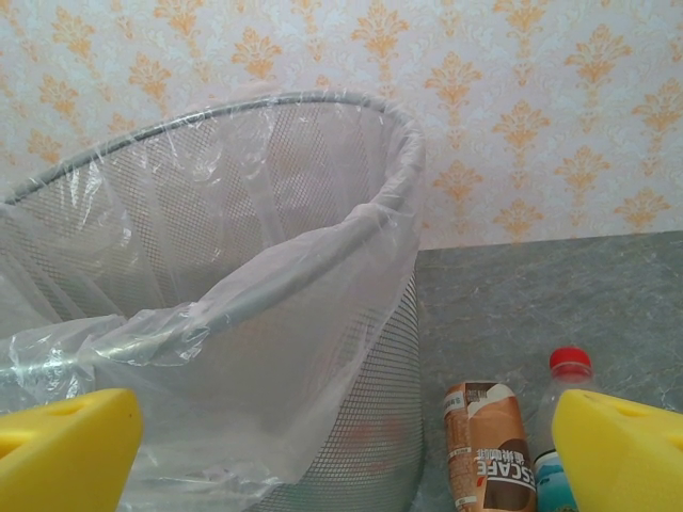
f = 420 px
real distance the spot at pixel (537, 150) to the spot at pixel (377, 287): 40.7cm
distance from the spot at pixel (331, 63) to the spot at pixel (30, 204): 32.4cm
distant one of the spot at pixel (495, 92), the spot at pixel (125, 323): the spot at pixel (495, 92)
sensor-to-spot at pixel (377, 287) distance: 16.0cm
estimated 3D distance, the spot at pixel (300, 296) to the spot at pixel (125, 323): 5.5cm
